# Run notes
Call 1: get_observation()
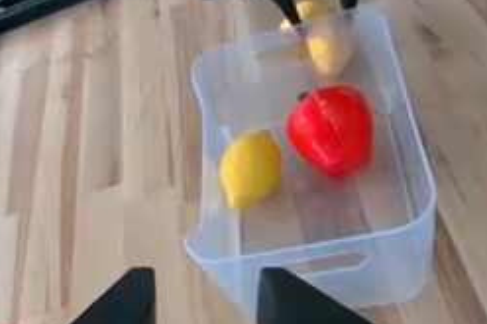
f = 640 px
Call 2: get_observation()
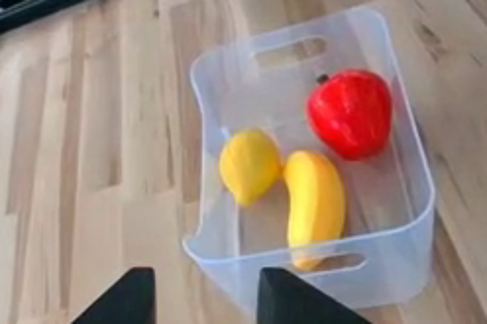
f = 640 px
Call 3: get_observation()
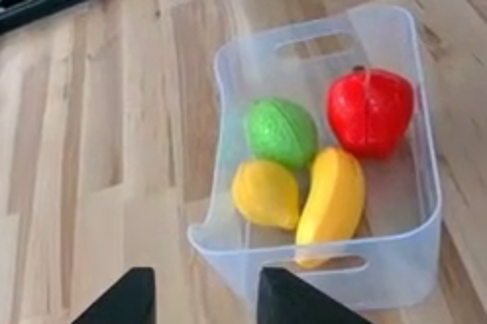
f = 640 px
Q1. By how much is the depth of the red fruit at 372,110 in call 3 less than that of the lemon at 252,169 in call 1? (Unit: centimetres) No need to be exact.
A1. 7

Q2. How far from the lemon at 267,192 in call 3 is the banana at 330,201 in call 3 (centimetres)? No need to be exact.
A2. 4

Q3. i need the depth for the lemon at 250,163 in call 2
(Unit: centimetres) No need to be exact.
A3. 47

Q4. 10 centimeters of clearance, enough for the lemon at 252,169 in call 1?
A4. yes

